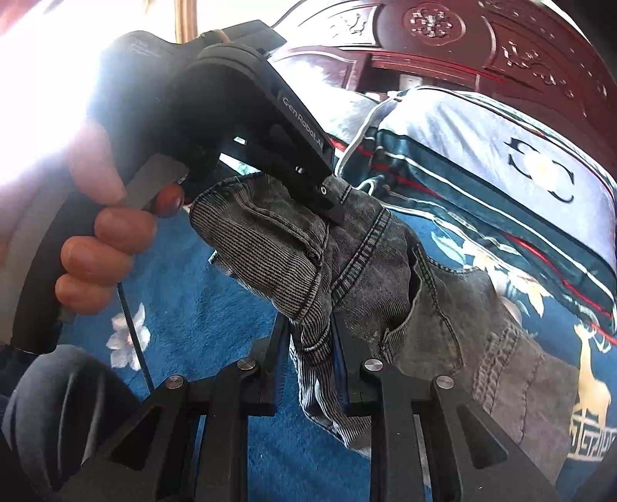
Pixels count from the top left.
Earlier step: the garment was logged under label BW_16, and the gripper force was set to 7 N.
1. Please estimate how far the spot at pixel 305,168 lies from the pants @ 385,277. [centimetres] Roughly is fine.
A string stretched from the spot at pixel 305,168 to the pants @ 385,277 would measure 9 cm.
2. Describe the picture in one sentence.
A hand holds a black gripper device that is lifting a piece of dark denim clothing off a bed with a blue patterned cover, pillows and a carved wooden headboard.
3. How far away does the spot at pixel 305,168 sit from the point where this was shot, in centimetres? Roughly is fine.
The z-distance from the camera to the spot at pixel 305,168 is 12 cm.
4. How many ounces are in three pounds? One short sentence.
There are 48 ounces in three pounds.
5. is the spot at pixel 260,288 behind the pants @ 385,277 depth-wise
No.
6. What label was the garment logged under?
The garment was logged under label BW_16.
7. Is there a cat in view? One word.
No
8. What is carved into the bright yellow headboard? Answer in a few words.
It's dark reddish-brown, with floral carvings.
